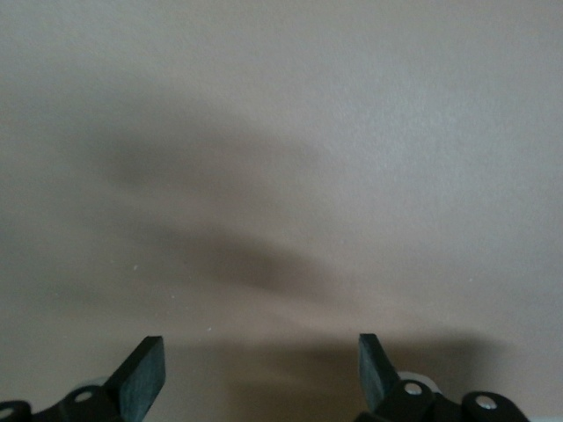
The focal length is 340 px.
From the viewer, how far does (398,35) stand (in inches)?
7.31

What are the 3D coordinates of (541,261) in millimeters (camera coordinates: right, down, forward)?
(165, 30, 216)

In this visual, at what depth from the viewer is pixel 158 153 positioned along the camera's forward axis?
0.201 metres

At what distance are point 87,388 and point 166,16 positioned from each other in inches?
7.09

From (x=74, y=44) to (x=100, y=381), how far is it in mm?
213

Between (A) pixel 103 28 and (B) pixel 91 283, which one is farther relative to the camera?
(B) pixel 91 283

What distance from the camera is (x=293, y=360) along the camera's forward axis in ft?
0.769

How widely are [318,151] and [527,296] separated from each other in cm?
16.8

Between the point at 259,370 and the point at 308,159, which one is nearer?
the point at 308,159

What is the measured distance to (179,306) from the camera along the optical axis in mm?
225

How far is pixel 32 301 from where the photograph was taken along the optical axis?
0.225m

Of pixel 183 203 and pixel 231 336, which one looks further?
pixel 231 336

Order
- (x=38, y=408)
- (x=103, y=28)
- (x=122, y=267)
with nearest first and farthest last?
(x=103, y=28) < (x=122, y=267) < (x=38, y=408)

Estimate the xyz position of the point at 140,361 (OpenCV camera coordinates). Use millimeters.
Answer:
(-54, 56, 128)

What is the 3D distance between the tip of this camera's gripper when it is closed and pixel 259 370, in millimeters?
86

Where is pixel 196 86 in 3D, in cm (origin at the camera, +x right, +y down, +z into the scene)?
(-5.0, -7.3, 19.2)

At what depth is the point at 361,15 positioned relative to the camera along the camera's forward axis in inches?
7.22

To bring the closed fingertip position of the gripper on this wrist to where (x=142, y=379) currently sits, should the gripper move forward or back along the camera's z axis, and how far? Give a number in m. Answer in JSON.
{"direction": "back", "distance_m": 0.035}

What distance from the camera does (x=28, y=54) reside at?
7.42 inches

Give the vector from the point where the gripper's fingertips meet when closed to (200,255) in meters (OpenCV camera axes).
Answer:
(-0.043, -0.036, 0.052)

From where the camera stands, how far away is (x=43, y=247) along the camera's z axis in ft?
0.708

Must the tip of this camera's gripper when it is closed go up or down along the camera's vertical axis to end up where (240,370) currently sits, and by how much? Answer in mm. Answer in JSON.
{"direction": "down", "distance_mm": 46}

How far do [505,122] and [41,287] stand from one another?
30.6 centimetres

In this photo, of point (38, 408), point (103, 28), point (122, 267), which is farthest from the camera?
point (38, 408)

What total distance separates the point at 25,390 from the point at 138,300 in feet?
0.370

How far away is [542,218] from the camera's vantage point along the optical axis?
21.0 centimetres

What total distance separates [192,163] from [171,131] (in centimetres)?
2.1
